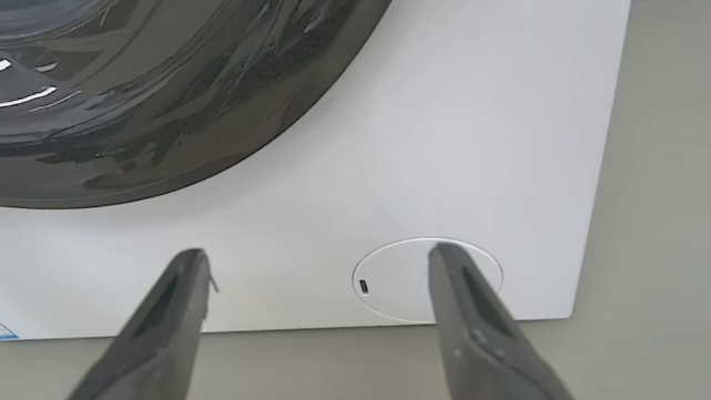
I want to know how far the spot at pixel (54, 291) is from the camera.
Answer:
About 41.8 centimeters.
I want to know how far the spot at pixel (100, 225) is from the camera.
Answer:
About 36.5 centimeters.
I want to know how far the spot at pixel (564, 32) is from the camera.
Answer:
About 26.9 centimeters.
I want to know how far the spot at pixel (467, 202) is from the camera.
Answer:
About 35.4 centimeters.
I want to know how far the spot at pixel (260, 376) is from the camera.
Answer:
About 47.6 centimeters.
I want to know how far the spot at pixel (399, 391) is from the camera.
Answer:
About 45.6 centimeters.
